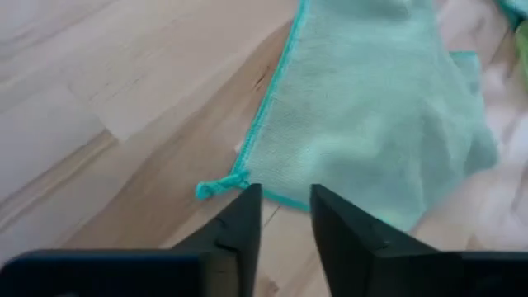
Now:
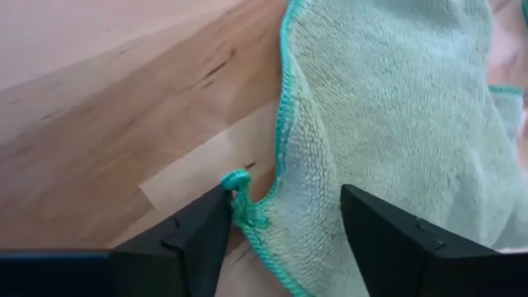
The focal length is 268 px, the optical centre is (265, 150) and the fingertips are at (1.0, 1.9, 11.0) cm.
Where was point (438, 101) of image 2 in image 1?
[401, 72]
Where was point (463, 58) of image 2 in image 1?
[415, 40]
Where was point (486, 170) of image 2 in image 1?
[449, 112]
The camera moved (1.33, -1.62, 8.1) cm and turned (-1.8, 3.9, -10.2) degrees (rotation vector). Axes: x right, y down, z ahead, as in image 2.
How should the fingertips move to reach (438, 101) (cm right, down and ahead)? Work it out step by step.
Match in image 1: (401, 72)
Lens distortion: small
Without the rotation = (401, 72) rotated by (1.8, -3.9, 10.2) degrees = (392, 89)
Disparity in x = 392 − 438 = -46 px
Pixels from centre = 392 − 265 = 127 px
Depth = (focal length × move right − pixels from centre × move ahead) ÷ disparity = (268 × 1.33 − 127 × 8.1) ÷ (-46) = (356.44 − 1028.7) ÷ (-46) = -672.26 ÷ (-46) = 14.6 cm
Right of the camera = (x − centre x) × depth ÷ focal length = (438 − 265) × 14.6 ÷ 268 = 9.4 cm
Down from the camera = (y − centre y) × depth ÷ focal length = (101 − 150) × 14.6 ÷ 268 = -2.7 cm
From the fingertips = (right, down, depth) − fingertips = (9.4, -2.7, 14.6) − (1.0, 1.9, 11.0) = (8.4, -4.6, 3.6) cm
Would closing now pinch that exact spot? no
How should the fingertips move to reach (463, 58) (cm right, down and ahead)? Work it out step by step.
Match in image 1: (415, 40)
Lens distortion: small
Without the rotation = (415, 40) rotated by (1.8, -3.9, 10.2) degrees = (411, 61)
Disparity in x = 411 − 463 = -52 px
Pixels from centre = 411 − 265 = 146 px
Depth = (focal length × move right − pixels from centre × move ahead) ÷ disparity = (268 × 1.33 − 146 × 8.1) ÷ (-52) = (356.44 − 1182.6) ÷ (-52) = -826.16 ÷ (-52) = 15.9 cm
Right of the camera = (x − centre x) × depth ÷ focal length = (463 − 265) × 15.9 ÷ 268 = 11.7 cm
Down from the camera = (y − centre y) × depth ÷ focal length = (58 − 150) × 15.9 ÷ 268 = -5.5 cm
From the fingertips = (right, down, depth) − fingertips = (11.7, -5.5, 15.9) − (1.0, 1.9, 11.0) = (10.7, -7.4, 4.9) cm
Would closing now pinch that exact spot? no
